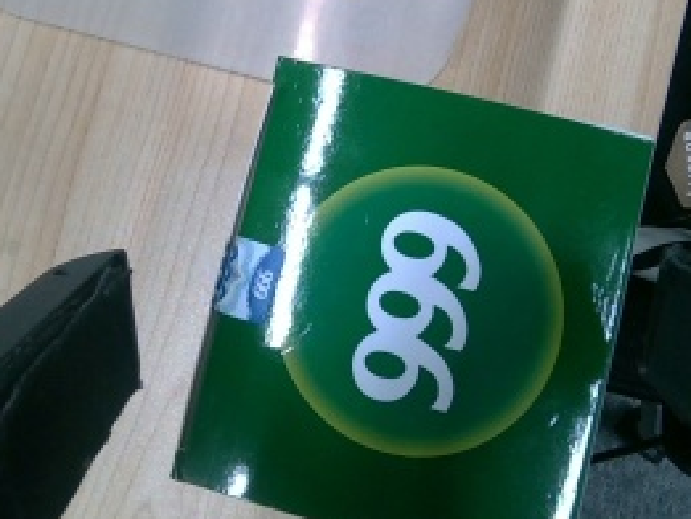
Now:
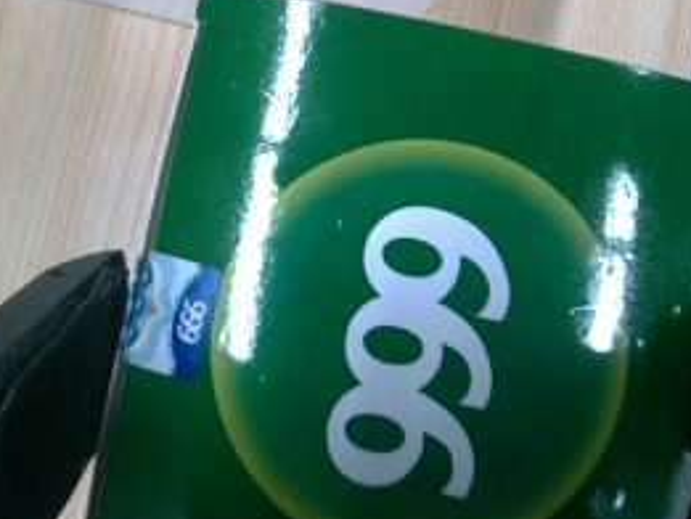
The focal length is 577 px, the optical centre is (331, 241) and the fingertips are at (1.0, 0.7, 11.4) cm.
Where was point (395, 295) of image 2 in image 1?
[401, 270]
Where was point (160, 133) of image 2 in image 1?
[225, 160]
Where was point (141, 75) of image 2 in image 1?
[211, 114]
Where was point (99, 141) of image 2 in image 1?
[175, 165]
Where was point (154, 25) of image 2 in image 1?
[223, 76]
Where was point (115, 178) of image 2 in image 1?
[187, 195]
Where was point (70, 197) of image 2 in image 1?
[151, 209]
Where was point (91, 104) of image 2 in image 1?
[171, 136]
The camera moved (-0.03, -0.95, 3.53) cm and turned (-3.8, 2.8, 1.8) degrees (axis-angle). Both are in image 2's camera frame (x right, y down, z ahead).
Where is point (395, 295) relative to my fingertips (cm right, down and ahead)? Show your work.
Same point in image 1: (401, 270)
Lens distortion: small
Corrected for the turn = (401, 270) rotated by (3.8, -2.8, -1.8) degrees = (373, 230)
Parallax in y = 230 − 295 = -65 px
Pixels from centre = 230 − 241 = -11 px
Depth = (focal length × move down − pixels from centre × move ahead) / parallax = (577 × (-0.95) − (-11) × 3.53) / (-65) = (-548.15 − (-38.83)) / (-65) = -509.32 / (-65) = 7.8 cm
Right of the camera = (x − centre x) × depth / focal length = (395 − 331) × 7.8 / 577 = 0.9 cm
Down from the camera = (y − centre y) × depth / focal length = (295 − 241) × 7.8 / 577 = 0.7 cm
From the fingertips = (right, down, depth) − fingertips = (0.9, 0.7, 7.8) − (1.0, 0.7, 11.4) = (-0.1, 0.0, -3.6) cm
Is that point where the fingertips would close? maybe
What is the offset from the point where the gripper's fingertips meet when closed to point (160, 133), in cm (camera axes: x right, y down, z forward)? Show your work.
Same point in image 1: (225, 160)
Lens distortion: small
Corrected for the turn = (225, 160) rotated by (3.8, -2.8, -1.8) degrees = (191, 123)
Parallax in x = 191 − 160 = 31 px
Pixels from centre = 191 − 331 = -140 px
Depth = (focal length × move right − pixels from centre × move ahead) / parallax = (577 × (-0.03) − (-140) × 3.53) / 31 = (-17.31 − (-494.2)) / 31 = 476.89 / 31 = 15.4 cm
Right of the camera = (x − centre x) × depth / focal length = (160 − 331) × 15.4 / 577 = -4.6 cm
Down from the camera = (y − centre y) × depth / focal length = (133 − 241) × 15.4 / 577 = -2.9 cm
From the fingertips = (right, down, depth) − fingertips = (-4.6, -2.9, 15.4) − (1.0, 0.7, 11.4) = (-5.6, -3.6, 4.0) cm
Is that point where the fingertips would close? no
